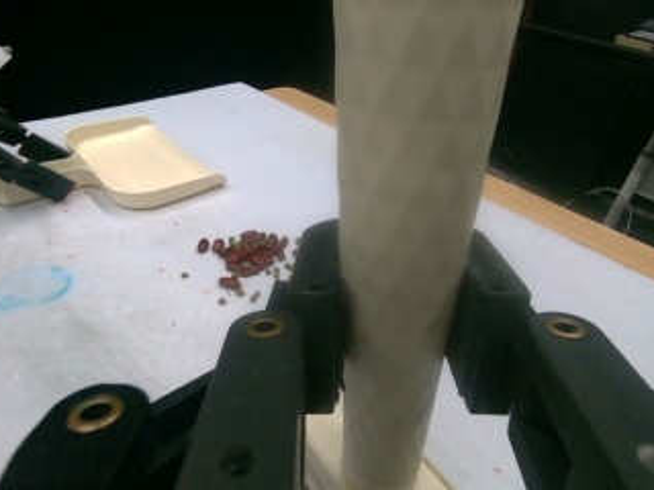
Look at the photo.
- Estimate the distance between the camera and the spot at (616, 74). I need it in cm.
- 144.5 centimetres from the camera.
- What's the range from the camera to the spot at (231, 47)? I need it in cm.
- It's roughly 142.0 centimetres from the lens.
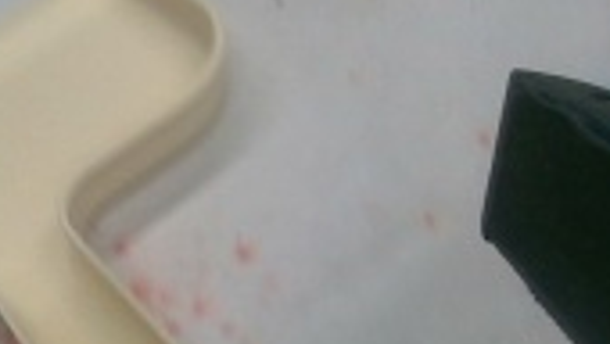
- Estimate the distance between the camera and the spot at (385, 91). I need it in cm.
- 22.6 centimetres from the camera.
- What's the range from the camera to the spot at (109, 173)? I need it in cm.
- It's roughly 21.3 centimetres from the lens.
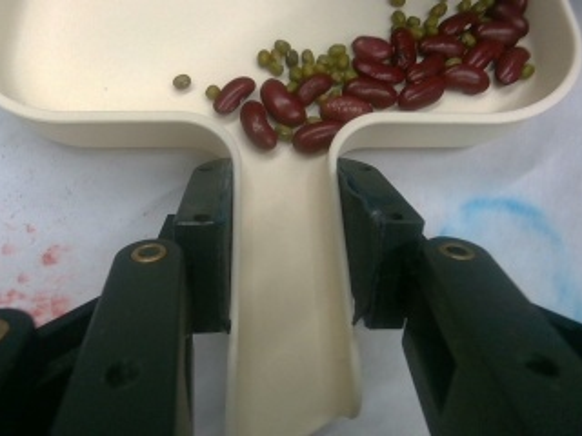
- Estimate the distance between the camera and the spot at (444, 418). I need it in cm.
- 5.9 centimetres from the camera.
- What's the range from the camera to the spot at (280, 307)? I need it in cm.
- It's roughly 10.0 centimetres from the lens.
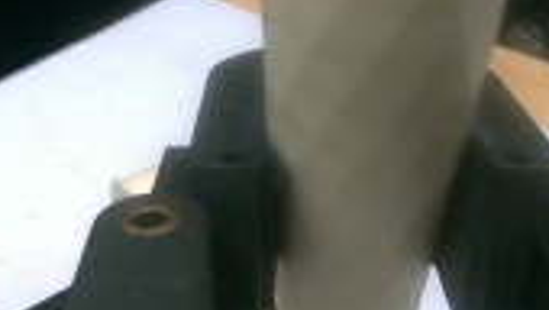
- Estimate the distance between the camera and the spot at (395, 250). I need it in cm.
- 8.8 centimetres from the camera.
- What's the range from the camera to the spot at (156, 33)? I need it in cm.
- It's roughly 54.5 centimetres from the lens.
